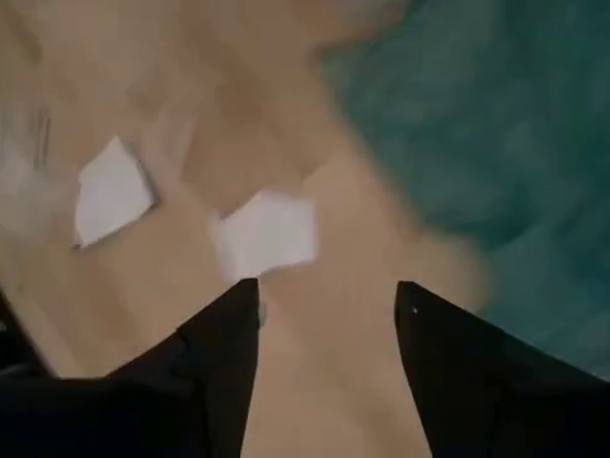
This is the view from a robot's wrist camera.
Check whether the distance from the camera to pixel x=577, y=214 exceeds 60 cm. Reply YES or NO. NO
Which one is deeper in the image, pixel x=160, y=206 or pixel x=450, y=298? Pixel x=160, y=206 sits farther back.
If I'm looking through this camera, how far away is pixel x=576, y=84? Roughly 26.9 cm.
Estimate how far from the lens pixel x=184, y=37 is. Its depth is about 36.2 cm.
